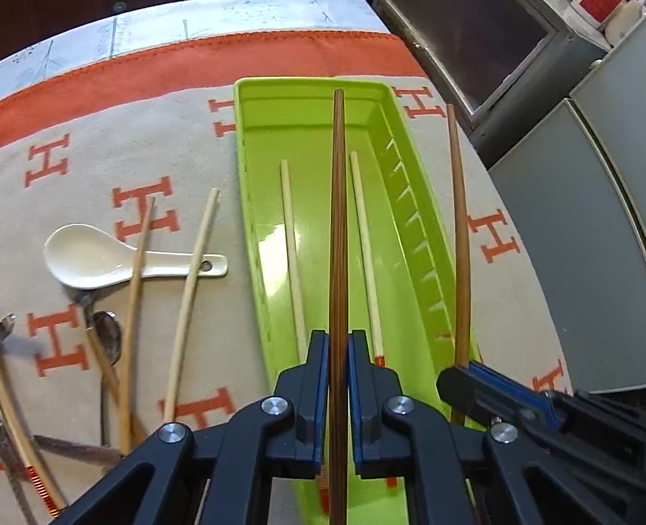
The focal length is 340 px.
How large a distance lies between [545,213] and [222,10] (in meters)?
0.642

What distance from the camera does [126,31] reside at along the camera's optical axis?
0.262 meters

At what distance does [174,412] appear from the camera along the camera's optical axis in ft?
0.567

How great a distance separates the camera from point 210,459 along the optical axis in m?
0.065

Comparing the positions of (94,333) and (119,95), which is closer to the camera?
(94,333)

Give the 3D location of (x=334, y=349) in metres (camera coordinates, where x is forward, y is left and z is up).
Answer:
(0.112, -0.004, -0.030)

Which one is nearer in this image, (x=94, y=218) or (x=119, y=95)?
(x=94, y=218)

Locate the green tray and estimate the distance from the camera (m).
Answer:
(261,211), 0.223 m

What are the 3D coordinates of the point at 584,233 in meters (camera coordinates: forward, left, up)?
(0.474, -0.471, 0.047)

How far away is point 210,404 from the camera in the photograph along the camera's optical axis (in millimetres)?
181

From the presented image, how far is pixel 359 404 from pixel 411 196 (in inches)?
6.62

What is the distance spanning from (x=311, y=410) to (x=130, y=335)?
0.471 feet

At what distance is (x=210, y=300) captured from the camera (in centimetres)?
20.0

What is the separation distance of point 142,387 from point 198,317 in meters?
0.059

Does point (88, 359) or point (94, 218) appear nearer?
point (88, 359)

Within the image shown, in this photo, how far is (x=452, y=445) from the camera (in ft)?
0.208

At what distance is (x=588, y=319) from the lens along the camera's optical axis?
488mm

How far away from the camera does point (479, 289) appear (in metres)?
0.242
